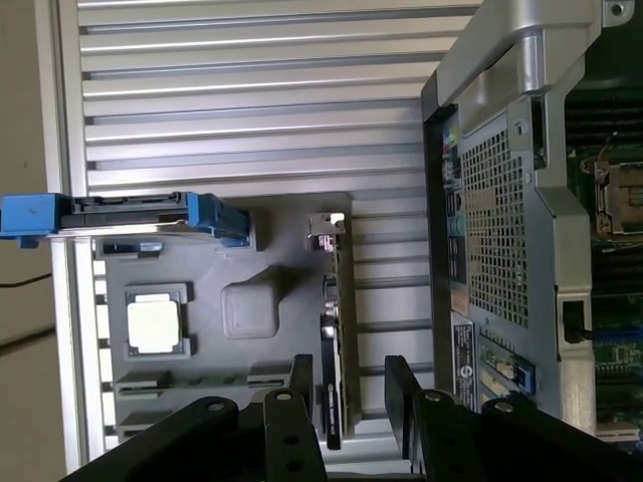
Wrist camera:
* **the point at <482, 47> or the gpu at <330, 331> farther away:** The gpu at <330, 331>
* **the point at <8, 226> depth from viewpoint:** 190 mm
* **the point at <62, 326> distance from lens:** 352 mm
